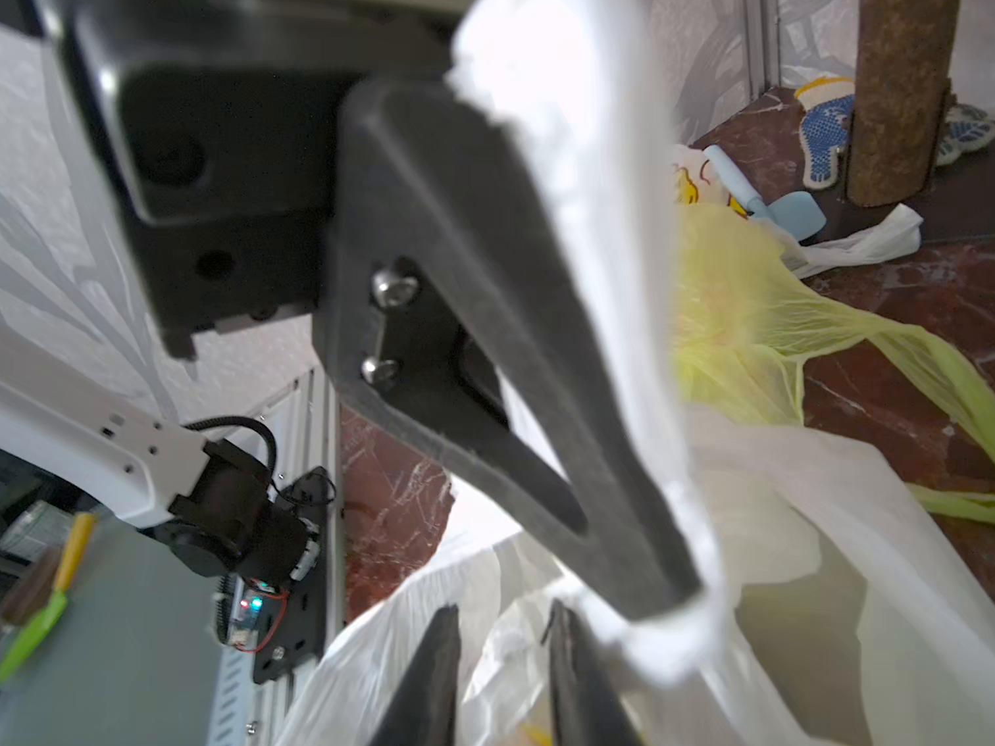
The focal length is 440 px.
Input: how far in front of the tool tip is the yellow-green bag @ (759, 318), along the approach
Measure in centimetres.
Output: approximately 23.0 centimeters
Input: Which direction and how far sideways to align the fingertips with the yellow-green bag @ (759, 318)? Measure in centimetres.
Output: 17.8 centimeters to the right
